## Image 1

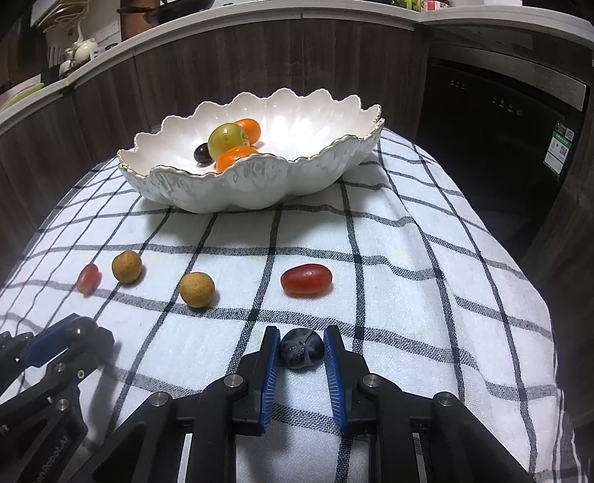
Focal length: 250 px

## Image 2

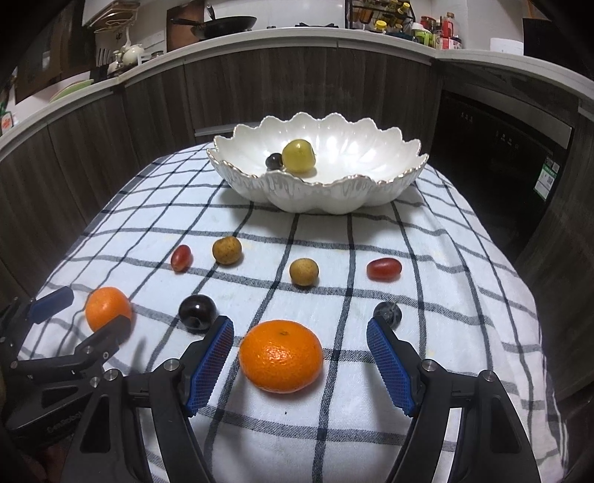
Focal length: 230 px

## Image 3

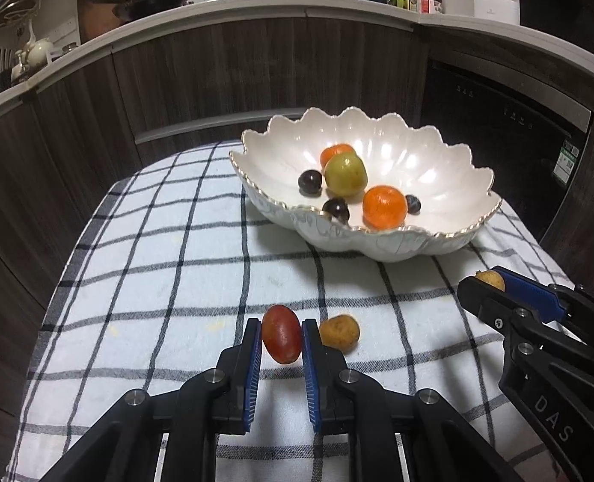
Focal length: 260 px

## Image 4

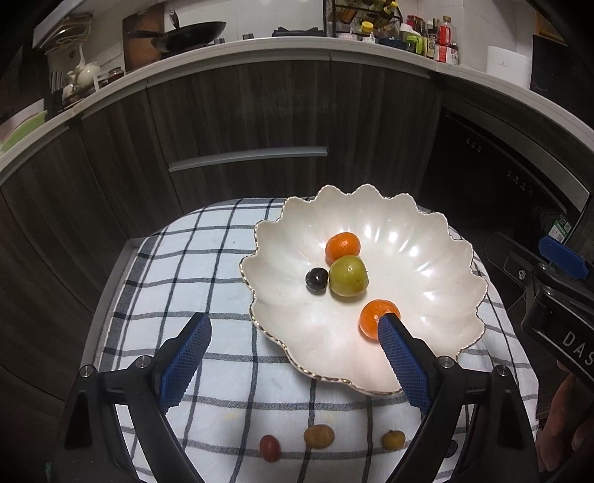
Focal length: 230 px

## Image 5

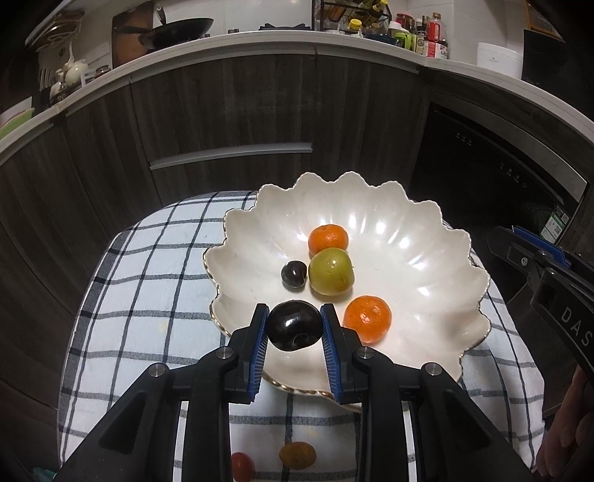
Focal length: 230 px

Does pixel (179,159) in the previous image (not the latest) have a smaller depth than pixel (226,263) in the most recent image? No.
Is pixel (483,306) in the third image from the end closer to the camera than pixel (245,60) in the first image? Yes.
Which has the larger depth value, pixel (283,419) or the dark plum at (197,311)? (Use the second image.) The dark plum at (197,311).
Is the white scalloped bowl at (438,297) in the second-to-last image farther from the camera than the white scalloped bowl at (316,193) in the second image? Yes.
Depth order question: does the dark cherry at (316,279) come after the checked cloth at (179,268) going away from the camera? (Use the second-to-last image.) No.
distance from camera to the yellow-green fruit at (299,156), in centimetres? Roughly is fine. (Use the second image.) 28cm.
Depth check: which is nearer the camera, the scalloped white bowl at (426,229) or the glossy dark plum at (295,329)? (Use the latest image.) The glossy dark plum.
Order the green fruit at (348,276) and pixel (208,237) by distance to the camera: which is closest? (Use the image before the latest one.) The green fruit at (348,276).
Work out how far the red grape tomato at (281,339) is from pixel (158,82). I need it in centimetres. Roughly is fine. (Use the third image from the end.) 84cm.
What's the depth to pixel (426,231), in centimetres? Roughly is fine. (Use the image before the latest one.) 29cm.
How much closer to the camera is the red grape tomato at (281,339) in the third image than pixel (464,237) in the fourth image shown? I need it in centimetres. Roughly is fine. 48cm.
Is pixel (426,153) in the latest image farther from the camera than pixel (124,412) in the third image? Yes.
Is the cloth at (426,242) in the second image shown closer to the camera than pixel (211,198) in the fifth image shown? Yes.
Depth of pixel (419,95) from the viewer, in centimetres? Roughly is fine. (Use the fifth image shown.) 57cm.
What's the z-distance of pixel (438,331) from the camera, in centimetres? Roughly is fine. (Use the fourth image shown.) 21cm.
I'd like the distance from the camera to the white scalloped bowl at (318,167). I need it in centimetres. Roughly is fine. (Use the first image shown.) 17cm.
